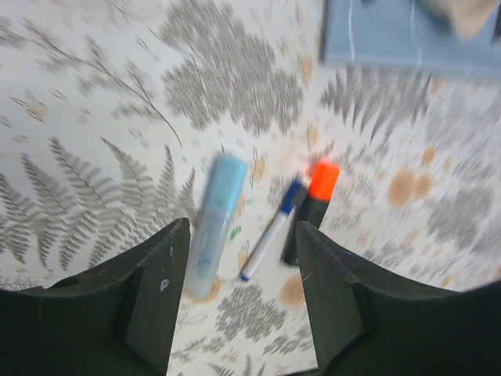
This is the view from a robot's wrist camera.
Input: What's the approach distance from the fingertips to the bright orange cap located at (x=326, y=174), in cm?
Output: ~11.0 cm
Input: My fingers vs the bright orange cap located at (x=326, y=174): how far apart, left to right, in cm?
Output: 7.5 cm right
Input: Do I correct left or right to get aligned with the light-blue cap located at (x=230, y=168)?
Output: left
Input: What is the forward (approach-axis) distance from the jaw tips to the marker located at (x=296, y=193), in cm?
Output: ~9.2 cm
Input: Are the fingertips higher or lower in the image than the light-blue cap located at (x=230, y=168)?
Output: lower
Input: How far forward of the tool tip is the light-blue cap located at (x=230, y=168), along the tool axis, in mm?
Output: ~87 mm
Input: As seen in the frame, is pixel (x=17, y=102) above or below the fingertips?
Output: above
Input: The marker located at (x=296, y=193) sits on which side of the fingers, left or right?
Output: right
